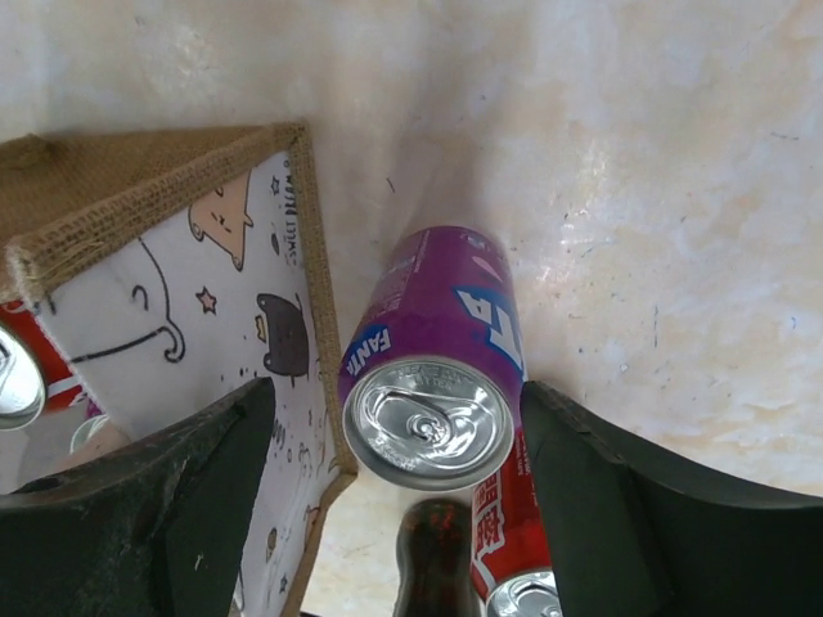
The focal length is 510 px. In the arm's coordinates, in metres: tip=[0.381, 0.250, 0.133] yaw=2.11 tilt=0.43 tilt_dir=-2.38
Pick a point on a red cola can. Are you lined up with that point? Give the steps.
Red cola can: at (512, 577)
Where the gripper would land: (400, 374)
Offset right in the image ≈ 0.043 m
Offset up in the image ≈ -0.088 m
Image right, in the arm's axes = (cos(yaw), sin(yaw)) = (cos(2.11), sin(2.11)) = (-0.513, 0.858)
Image up, in the arm's axes = (-sin(yaw), cos(yaw)) = (-0.858, -0.513)
Move = offset right × image right + offset up × image up = 0.043 × (-0.513, 0.858) + (-0.088) × (-0.858, -0.513) = (0.053, 0.082) m
Target = tip + move = (0.381, 0.250) + (0.053, 0.082) = (0.434, 0.332) m
Length of the move = √(0.053² + 0.082²) = 0.098 m
Lined up (within 0.02 m)? 0.098 ≥ 0.02, so no
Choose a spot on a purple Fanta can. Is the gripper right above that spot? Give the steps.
Purple Fanta can: at (432, 369)
Where the gripper would land: (400, 374)
Offset right in the image ≈ 0.010 m
Offset up in the image ≈ 0.002 m
Image right, in the arm's axes = (cos(yaw), sin(yaw)) = (cos(2.11), sin(2.11)) = (-0.513, 0.858)
Image up, in the arm's axes = (-sin(yaw), cos(yaw)) = (-0.858, -0.513)
Move = offset right × image right + offset up × image up = 0.010 × (-0.513, 0.858) + 0.002 × (-0.858, -0.513) = (-0.007, 0.008) m
Target = tip + move = (0.381, 0.250) + (-0.007, 0.008) = (0.374, 0.258) m
Length of the move = √((-0.007)² + 0.008²) = 0.011 m
Lined up (within 0.02 m)? 0.011 < 0.02, so yes
